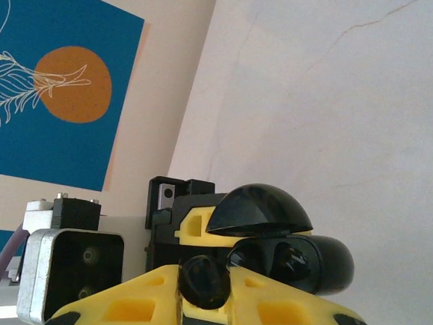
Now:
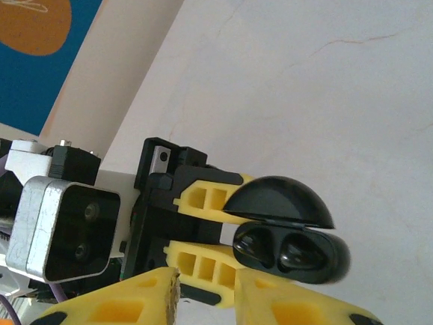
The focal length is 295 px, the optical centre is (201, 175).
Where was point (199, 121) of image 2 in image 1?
[233, 148]
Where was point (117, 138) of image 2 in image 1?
hidden
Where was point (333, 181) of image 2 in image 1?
[376, 186]
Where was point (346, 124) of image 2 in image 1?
[380, 116]
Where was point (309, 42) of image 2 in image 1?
[323, 39]
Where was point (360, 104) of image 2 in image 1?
[391, 90]
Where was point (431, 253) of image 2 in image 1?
out of view
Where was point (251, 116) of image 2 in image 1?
[279, 131]
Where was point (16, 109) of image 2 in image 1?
[79, 172]
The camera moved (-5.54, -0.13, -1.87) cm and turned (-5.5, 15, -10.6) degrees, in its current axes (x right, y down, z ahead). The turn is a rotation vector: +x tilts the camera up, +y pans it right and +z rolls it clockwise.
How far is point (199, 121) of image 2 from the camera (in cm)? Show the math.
Match in image 1: (233, 148)
Lens distortion: small
Corrected for the turn = (233, 148) rotated by (5.5, -15, 10.6) degrees = (163, 118)
Shift in x = 163 − 199 = -36 px
Pixels from centre = 163 − 201 = -38 px
Depth = (focal length × move right − pixels from centre × move ahead) ÷ shift = (295 × (-5.54) − (-38) × (-1.87)) ÷ (-36) = (-1634.3 − 71.06) ÷ (-36) = -1705.36 ÷ (-36) = 47.4 cm
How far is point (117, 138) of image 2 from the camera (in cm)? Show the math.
Match in image 1: hidden, so can't triangulate
Estimated depth ≈ 65.8 cm
